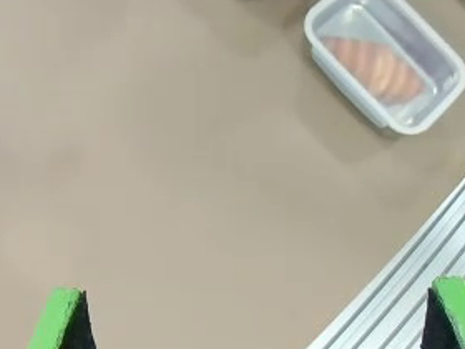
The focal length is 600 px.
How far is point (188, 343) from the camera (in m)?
0.619
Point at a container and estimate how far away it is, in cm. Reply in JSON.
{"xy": [376, 47], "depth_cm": 74.2}
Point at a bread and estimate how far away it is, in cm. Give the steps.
Location: (394, 82)
Edges: (349, 38), (410, 99)
Size in the image = √((410 - 349)² + (99 - 38)²) = 86 px
Physical size ≈ 10.7 cm
Depth = focal length × physical size / size in the image = 600 × 10.7 / 86 = 74.7 cm
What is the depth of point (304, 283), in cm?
65.7
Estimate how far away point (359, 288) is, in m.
0.665
